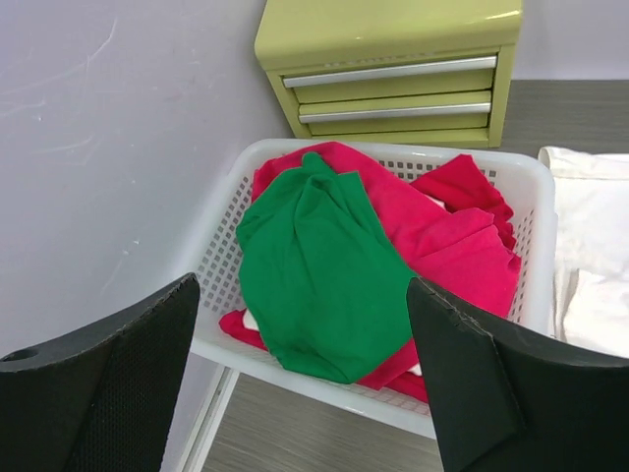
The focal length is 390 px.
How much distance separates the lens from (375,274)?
1.110ft

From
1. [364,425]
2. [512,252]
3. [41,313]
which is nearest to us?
[41,313]

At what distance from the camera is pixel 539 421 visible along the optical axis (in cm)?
6.8

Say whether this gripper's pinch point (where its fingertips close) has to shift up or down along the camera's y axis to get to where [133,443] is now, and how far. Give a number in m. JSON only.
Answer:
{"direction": "down", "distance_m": 0.032}

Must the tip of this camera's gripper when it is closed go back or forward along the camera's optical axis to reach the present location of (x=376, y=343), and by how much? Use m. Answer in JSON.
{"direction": "forward", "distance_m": 0.186}

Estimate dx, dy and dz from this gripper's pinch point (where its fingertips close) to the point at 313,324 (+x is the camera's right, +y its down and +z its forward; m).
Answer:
(0.001, 0.065, 0.222)

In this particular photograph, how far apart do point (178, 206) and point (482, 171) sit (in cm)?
31.8

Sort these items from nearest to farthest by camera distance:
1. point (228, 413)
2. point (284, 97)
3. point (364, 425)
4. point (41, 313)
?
point (41, 313)
point (364, 425)
point (228, 413)
point (284, 97)

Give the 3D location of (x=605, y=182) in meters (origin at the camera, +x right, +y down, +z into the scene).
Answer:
(0.326, -0.063, 0.428)

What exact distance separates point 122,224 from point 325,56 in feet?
0.907

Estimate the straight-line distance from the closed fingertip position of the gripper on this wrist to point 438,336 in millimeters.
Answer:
53

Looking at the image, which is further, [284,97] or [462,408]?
[284,97]

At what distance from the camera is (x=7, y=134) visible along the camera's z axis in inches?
10.34

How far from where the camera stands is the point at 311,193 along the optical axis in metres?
0.378

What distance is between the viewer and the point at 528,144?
1.594 ft

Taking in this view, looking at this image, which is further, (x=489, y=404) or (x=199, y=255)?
(x=199, y=255)

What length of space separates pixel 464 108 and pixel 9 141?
17.20 inches

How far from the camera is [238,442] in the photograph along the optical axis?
41.2cm

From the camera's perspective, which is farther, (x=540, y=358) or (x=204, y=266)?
(x=204, y=266)

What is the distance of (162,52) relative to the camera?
14.36 inches

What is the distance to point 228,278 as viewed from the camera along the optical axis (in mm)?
467

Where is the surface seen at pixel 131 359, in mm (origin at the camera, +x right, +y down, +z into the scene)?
(-44, 29, 92)

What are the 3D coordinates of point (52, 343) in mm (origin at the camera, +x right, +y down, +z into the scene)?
(-58, 23, 84)

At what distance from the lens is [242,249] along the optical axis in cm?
46.5

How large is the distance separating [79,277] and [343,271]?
23.0 cm

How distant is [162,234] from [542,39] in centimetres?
53.2

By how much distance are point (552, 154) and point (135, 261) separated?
480mm
